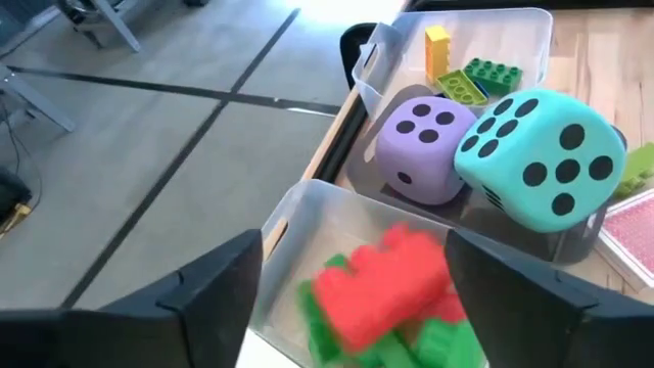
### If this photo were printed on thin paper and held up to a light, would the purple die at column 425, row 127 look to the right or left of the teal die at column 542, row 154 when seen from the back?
Right.

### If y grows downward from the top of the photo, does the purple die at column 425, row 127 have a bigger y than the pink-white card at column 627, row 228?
No.

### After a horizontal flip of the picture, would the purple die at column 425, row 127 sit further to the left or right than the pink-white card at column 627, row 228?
Right.

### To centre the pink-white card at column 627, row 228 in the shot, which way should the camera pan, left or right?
Right.

